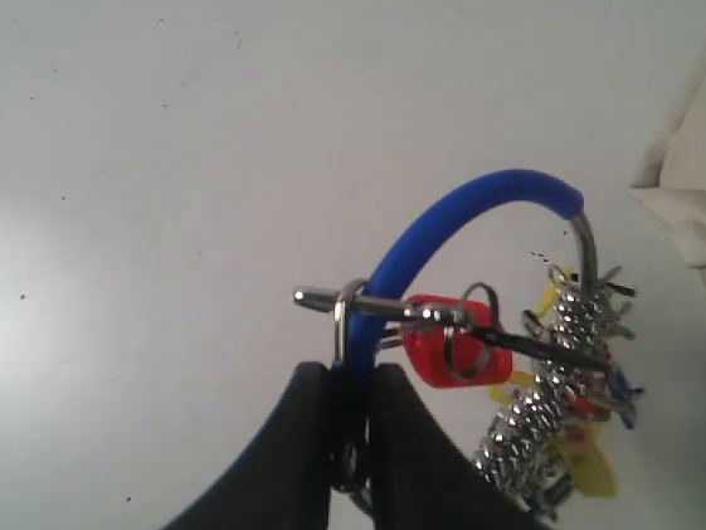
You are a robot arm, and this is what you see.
<question>Give a pixel on a white table, and its distance along the optical axis in cm.</question>
<answer>(130,157), 43.9cm</answer>
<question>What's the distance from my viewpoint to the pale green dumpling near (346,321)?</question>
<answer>I'd need a view that shows the pale green dumpling, and this one doesn't.</answer>
<question>What's the range from the camera to the spot at pixel (237,22)?</question>
<answer>around 43.5cm</answer>
<question>So how far away from us is the spot at pixel (223,113) in this picture?</question>
<answer>around 41.5cm</answer>
